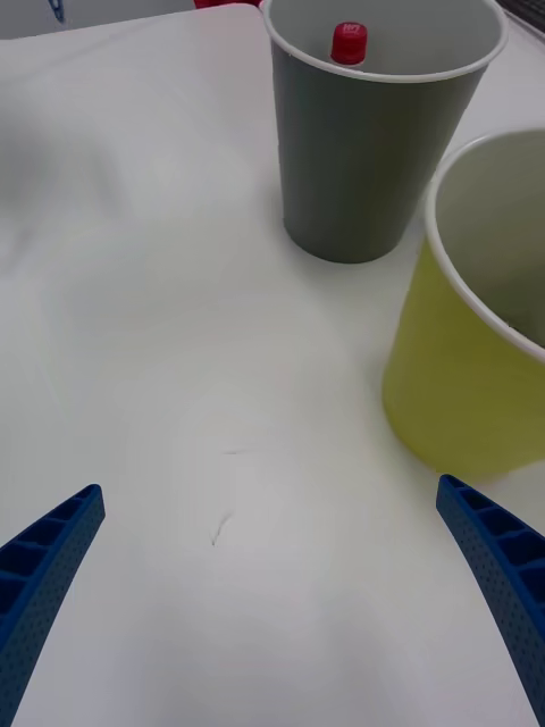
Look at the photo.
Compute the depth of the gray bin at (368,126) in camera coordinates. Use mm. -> 366 millimeters
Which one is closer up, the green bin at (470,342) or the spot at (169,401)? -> the green bin at (470,342)
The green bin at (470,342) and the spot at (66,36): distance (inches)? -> 34.7 inches
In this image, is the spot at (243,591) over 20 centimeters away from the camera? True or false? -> true
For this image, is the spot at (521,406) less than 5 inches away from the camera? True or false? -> false
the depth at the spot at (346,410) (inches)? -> 17.3 inches
